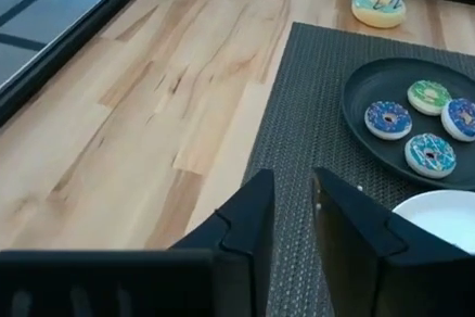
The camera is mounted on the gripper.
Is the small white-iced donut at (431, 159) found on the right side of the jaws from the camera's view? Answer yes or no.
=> yes
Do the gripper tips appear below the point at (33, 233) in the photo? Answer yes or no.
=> No.
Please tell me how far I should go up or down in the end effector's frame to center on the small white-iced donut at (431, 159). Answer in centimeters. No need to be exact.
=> Move the gripper 9cm down.
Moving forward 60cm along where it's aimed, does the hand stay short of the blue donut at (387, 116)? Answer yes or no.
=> no
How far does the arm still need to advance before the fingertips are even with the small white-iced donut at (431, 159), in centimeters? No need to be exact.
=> 22cm forward.
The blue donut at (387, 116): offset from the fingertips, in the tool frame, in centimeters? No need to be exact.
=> You'd move 12cm to the right, 7cm down and 27cm forward.
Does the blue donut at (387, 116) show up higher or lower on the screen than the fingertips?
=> The blue donut at (387, 116) is higher in the shot.
